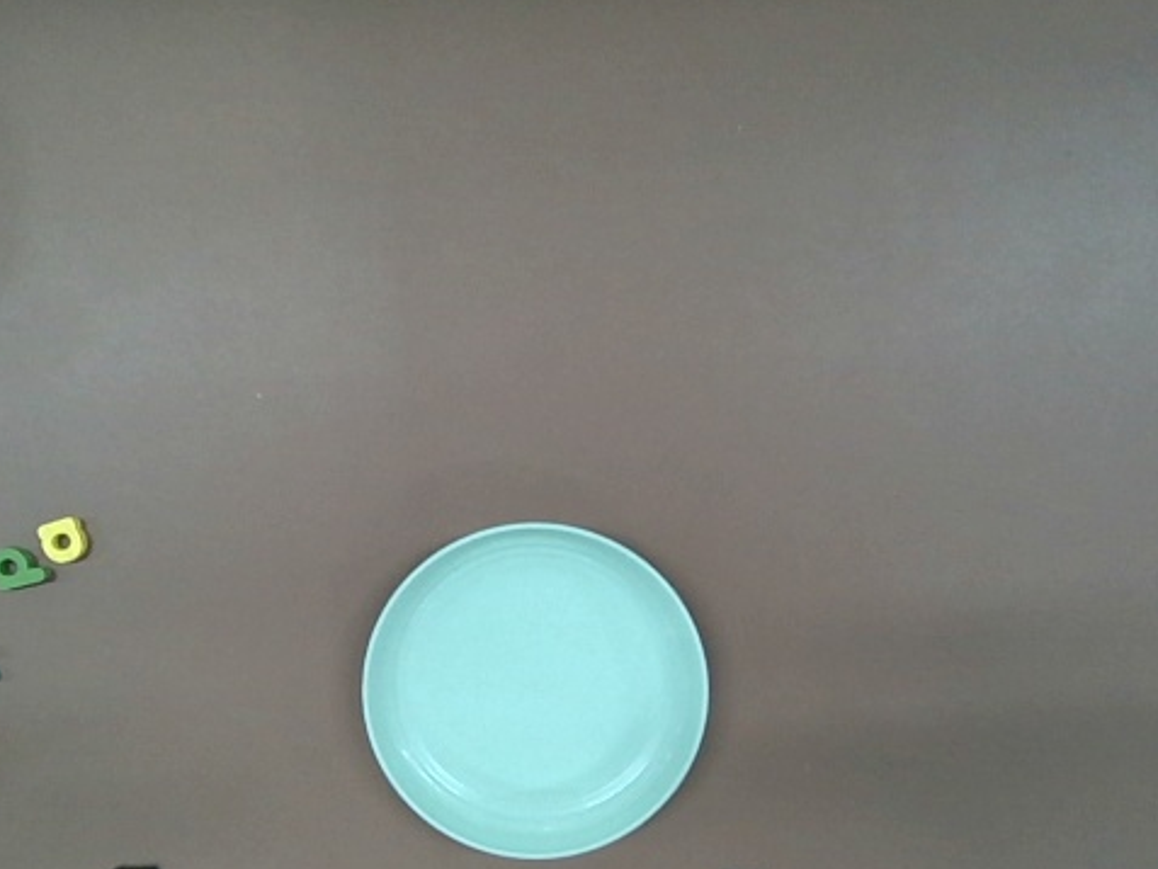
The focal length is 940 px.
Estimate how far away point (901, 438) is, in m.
0.531
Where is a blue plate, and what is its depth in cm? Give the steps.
Pixel: (535, 663)
Opposite edges: (365, 691), (707, 691)
Span in pixels = 707 - 365 = 342 px
Physical span ~ 19.6 cm
Distance from the camera = focal length * physical span / span in pixels = 940 * 19.6 / 342 = 53.9 cm
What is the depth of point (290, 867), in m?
0.583
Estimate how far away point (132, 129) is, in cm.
52.8
